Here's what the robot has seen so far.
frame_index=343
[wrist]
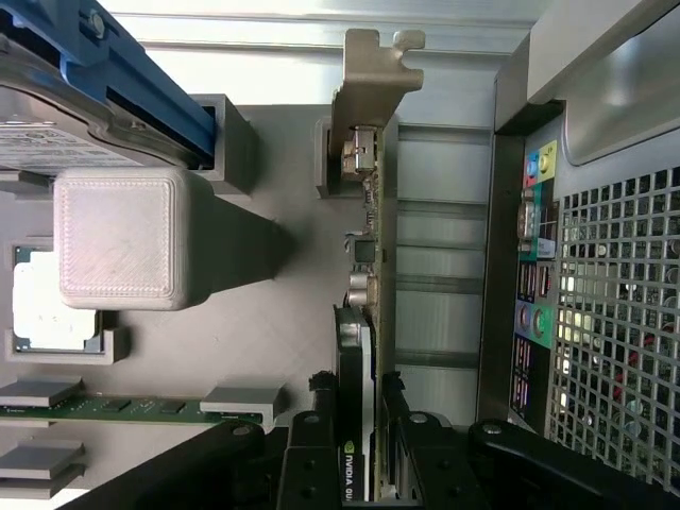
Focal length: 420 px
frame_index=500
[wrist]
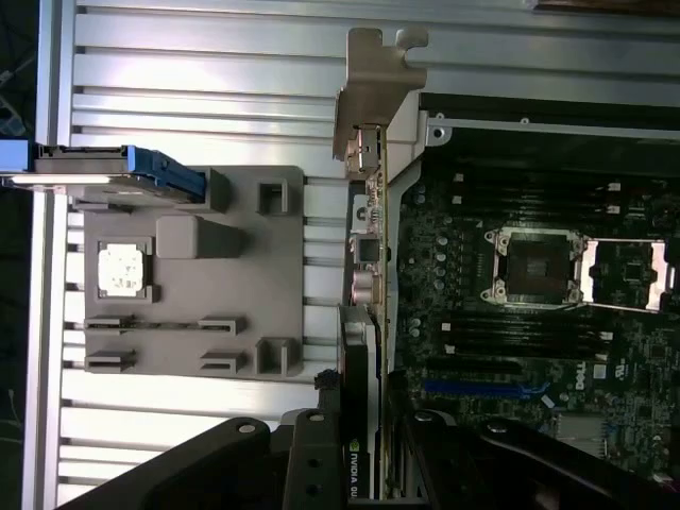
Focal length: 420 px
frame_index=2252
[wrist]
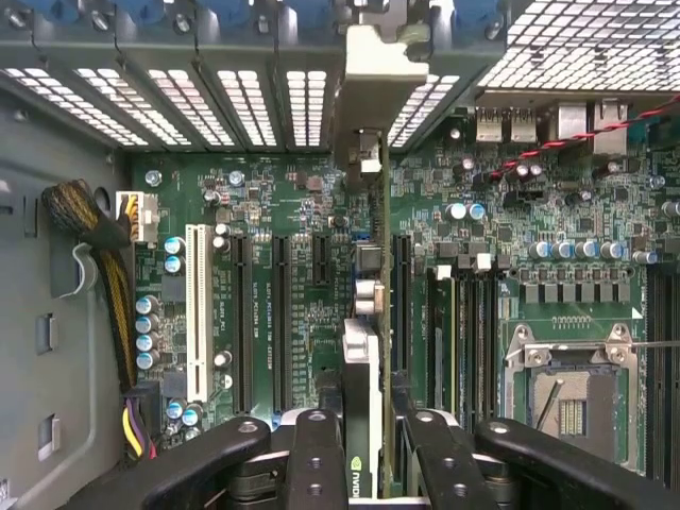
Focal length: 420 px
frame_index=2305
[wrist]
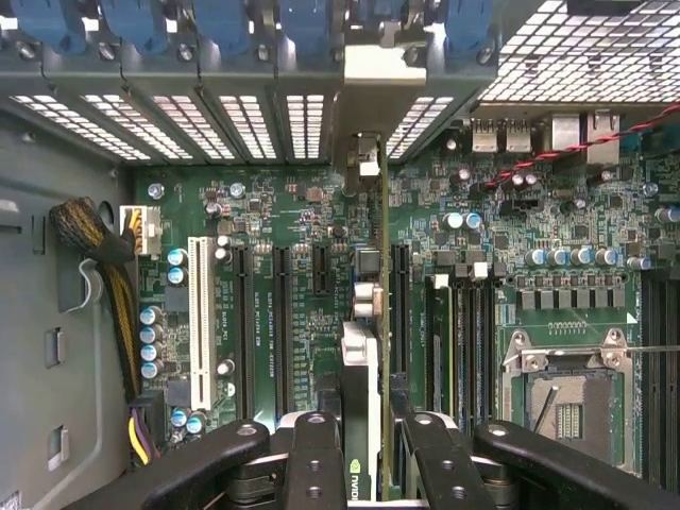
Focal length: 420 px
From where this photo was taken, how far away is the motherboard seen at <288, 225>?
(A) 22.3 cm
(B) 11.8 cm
(A)

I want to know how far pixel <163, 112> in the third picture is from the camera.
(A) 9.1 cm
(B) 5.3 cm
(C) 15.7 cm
(C)

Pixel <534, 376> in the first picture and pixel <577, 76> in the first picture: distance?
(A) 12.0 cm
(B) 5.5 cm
(A)

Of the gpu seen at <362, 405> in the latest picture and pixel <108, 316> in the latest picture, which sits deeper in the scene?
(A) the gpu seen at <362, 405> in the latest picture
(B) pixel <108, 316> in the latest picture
(B)

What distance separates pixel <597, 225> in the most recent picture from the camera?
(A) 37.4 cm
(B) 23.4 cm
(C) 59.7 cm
(B)

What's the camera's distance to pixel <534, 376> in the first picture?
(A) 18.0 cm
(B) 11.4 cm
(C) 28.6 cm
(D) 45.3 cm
(A)

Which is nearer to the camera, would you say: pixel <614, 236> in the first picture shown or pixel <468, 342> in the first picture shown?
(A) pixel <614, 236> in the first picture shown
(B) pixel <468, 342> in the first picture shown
(A)

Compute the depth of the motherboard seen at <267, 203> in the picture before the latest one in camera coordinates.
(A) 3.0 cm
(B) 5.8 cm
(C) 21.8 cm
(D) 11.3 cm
(C)

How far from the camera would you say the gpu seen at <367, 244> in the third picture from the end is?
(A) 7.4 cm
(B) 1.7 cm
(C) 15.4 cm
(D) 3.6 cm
(C)

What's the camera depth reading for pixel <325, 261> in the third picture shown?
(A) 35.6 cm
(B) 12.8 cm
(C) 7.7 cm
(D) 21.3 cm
(D)

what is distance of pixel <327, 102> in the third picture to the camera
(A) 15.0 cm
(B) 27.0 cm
(A)

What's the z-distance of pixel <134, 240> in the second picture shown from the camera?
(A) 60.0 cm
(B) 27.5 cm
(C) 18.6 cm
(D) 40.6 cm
(D)

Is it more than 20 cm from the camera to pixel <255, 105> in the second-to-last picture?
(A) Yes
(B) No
(B)

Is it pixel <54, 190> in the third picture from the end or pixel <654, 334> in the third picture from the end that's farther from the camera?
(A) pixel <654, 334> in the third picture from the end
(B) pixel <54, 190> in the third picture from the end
(A)

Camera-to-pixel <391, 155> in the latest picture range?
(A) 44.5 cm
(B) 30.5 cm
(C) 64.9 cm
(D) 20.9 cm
(D)

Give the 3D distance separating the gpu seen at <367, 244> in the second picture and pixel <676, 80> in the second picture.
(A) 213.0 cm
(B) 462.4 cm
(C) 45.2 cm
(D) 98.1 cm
(C)

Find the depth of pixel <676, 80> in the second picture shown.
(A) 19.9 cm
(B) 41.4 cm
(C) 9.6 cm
(B)

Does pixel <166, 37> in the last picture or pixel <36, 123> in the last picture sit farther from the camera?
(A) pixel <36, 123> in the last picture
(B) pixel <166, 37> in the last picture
(A)

